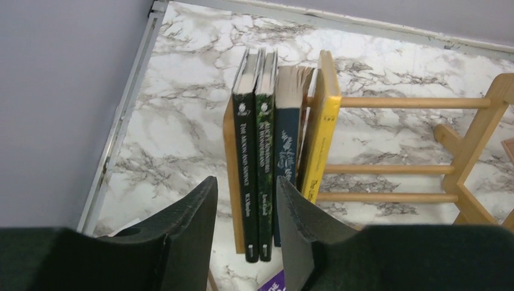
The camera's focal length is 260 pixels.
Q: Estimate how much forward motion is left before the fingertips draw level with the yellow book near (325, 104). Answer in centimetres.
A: 7.6
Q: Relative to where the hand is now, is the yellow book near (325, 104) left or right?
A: right
